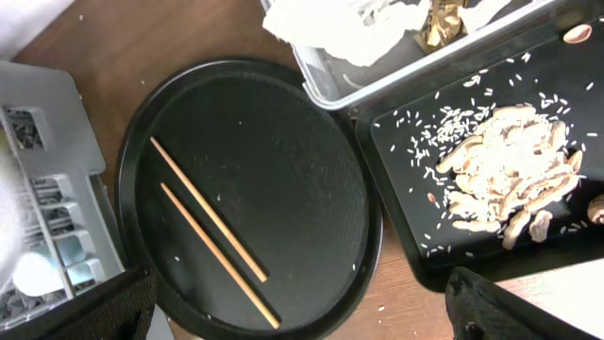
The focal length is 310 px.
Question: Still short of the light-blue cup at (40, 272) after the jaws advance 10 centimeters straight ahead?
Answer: yes

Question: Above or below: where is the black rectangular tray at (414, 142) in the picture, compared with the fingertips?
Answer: above

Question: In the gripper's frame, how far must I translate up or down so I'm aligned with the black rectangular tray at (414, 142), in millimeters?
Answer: down: 32 millimeters

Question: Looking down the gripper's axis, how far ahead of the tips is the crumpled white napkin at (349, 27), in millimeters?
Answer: 203 millimeters

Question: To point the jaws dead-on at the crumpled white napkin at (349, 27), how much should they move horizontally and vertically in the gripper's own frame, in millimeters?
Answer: right: 40 millimeters; up: 73 millimeters

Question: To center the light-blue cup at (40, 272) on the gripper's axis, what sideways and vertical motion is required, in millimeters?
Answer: left: 321 millimeters; down: 200 millimeters

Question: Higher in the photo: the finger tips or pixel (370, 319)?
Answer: the finger tips

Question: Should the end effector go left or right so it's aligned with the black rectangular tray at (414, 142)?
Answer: right

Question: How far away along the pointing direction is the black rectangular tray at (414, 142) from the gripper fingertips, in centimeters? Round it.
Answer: 22 centimeters

